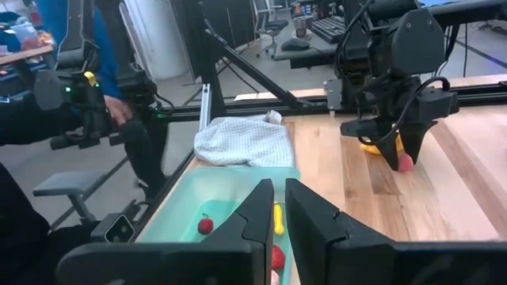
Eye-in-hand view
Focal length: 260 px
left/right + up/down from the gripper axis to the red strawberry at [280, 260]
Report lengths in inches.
Right 0.9 in, down 7.8 in.
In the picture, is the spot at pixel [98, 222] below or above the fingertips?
Below.
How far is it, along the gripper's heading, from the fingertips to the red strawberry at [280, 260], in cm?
15.8 cm.
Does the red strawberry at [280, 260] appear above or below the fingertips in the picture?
Below.
